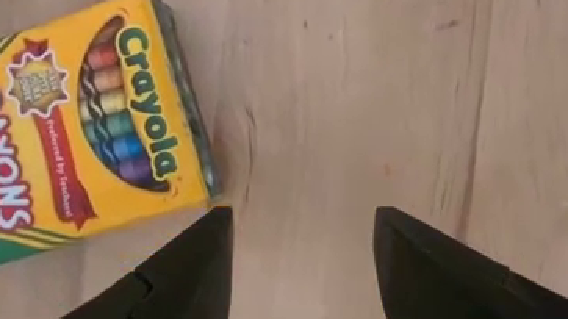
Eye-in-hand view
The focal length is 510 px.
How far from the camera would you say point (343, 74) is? 18cm
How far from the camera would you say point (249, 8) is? 18cm
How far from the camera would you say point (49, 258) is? 19cm
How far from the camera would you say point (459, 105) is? 18cm
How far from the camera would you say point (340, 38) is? 18cm
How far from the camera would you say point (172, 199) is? 16cm
